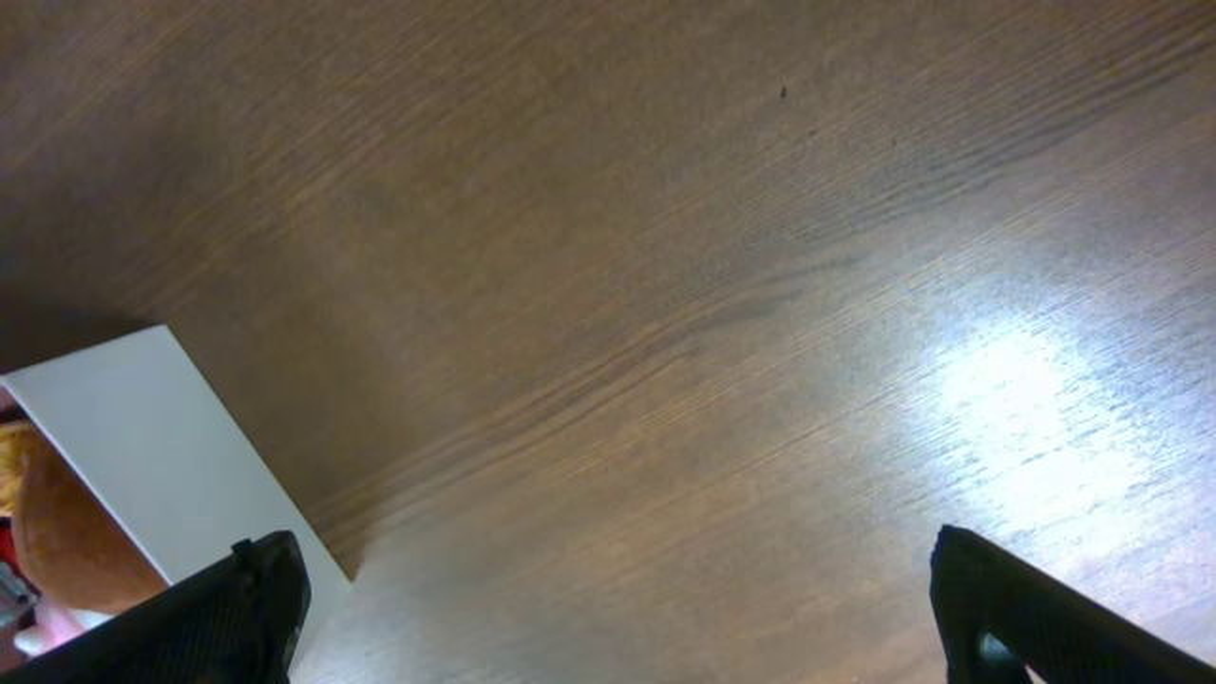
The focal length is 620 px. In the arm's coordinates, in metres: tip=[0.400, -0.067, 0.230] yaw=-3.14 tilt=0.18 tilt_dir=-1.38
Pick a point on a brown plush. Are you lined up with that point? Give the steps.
Brown plush: pixel (82, 561)
Spot straight below the gripper: (620, 294)
Error right in the image ≈ -0.264 m
Error up in the image ≈ -0.125 m
Image right, in the arm's axes = (cos(yaw), sin(yaw)) = (cos(-3.14), sin(-3.14)) = (-1.000, -0.002)
Image up, in the arm's axes = (-sin(yaw), cos(yaw)) = (0.002, -1.000)
Move = error right × image right + error up × image up = -0.264 × (-1.000, -0.002) + (-0.125) × (0.002, -1.000) = (0.264, 0.126) m
New position = tip + move = (0.400, -0.067) + (0.264, 0.126) = (0.664, 0.059) m
Length of the move = √(0.264² + 0.126²) = 0.293 m
Lined up (within 0.02 m)? 0.293 ≥ 0.02, so no
